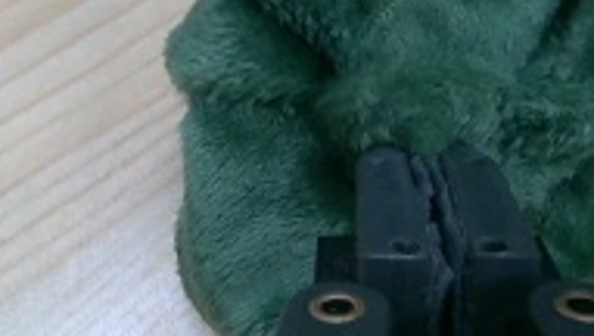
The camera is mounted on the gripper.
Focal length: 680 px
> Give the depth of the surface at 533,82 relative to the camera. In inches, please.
4.0 in.
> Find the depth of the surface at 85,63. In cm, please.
17.1 cm.
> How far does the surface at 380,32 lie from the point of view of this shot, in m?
0.096 m.
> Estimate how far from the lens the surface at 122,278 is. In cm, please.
15.1 cm.
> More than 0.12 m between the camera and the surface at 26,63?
Yes.
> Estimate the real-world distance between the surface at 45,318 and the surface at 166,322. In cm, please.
2.5 cm.
